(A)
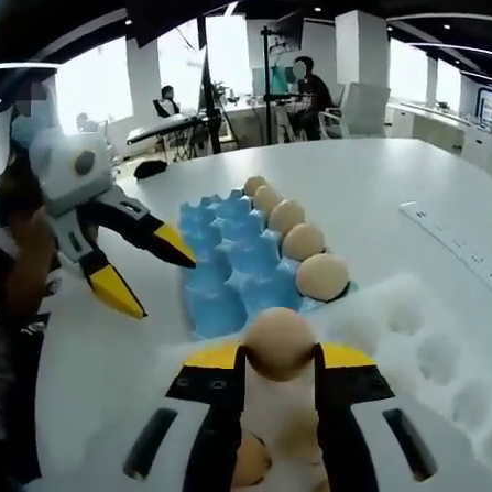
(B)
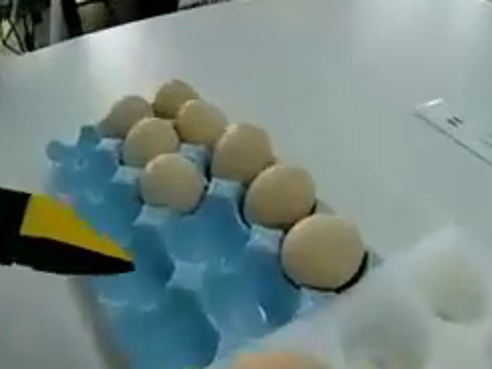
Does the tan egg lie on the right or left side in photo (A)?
Right.
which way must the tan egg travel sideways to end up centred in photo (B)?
Right.
